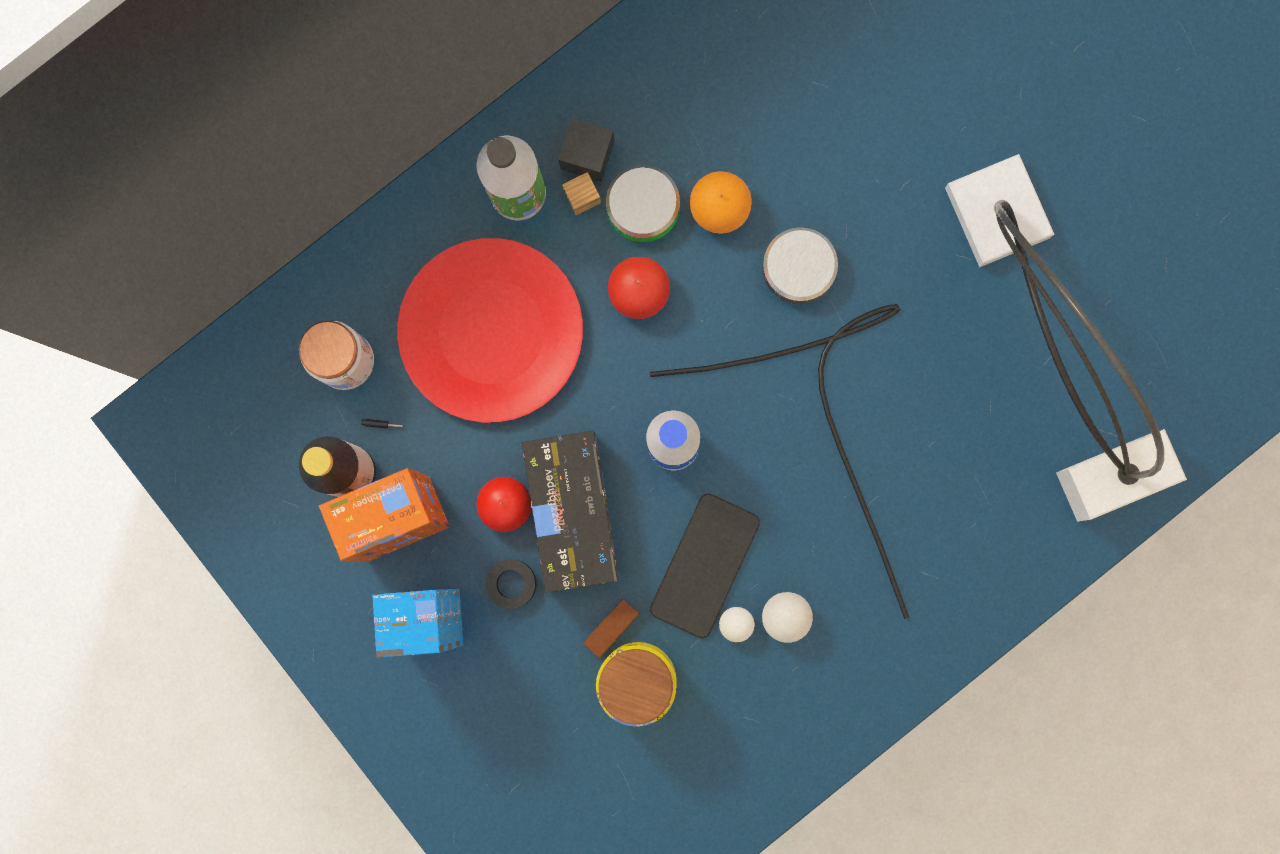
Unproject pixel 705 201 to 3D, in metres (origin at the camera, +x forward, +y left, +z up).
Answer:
(2.027, -0.074, 0.255)

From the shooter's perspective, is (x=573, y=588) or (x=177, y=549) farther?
(x=177, y=549)

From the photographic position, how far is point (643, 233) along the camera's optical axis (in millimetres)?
2052

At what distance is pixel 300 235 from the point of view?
2.518m

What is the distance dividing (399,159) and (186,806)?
1044mm

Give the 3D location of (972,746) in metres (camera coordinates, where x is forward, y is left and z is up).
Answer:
(2.725, -0.506, -0.486)

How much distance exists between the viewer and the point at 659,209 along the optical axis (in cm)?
205.4

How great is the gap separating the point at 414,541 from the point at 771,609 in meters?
0.414

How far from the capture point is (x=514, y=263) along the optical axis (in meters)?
2.076

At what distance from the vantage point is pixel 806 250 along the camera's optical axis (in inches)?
80.58

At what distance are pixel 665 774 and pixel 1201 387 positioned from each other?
757mm

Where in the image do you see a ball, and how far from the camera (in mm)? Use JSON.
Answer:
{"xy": [787, 617], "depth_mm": 1990}

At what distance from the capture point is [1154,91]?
208.9cm

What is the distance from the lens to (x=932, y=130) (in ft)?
6.859

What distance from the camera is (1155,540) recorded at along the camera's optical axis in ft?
9.007

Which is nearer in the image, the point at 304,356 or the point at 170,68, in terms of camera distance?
the point at 170,68

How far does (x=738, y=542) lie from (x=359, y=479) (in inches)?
17.09

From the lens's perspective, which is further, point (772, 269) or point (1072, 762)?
point (1072, 762)
